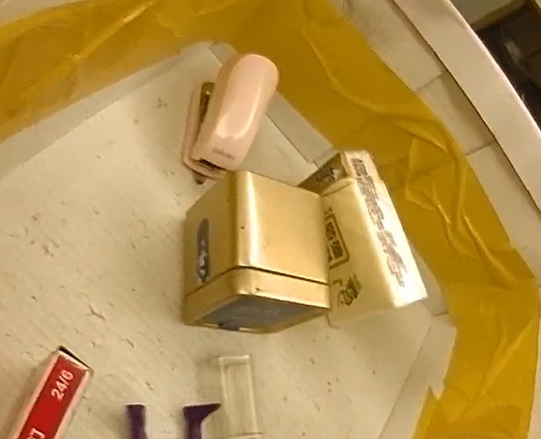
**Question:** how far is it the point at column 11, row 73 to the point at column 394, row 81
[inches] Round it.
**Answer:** 7

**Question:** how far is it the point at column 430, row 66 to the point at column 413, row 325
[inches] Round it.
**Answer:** 6

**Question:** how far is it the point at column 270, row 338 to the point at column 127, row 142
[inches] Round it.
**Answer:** 4

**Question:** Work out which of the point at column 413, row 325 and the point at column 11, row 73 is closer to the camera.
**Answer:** point at column 11, row 73

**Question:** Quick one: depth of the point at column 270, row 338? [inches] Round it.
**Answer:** 9

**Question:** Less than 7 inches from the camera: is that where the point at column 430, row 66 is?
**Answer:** no

